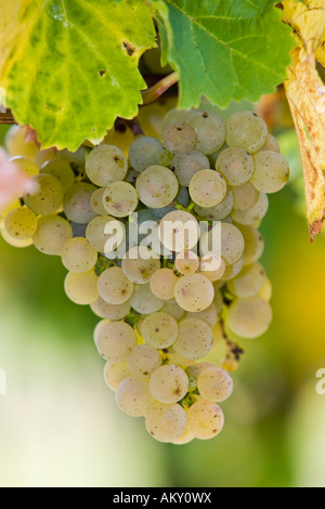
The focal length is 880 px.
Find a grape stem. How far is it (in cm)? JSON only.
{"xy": [159, 88], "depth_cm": 27.9}
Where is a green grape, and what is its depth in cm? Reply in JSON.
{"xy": [249, 316], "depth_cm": 30.0}
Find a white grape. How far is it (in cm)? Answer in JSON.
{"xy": [157, 186], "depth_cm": 25.5}
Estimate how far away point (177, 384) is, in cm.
26.7
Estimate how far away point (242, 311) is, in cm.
30.1
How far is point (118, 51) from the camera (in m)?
0.25
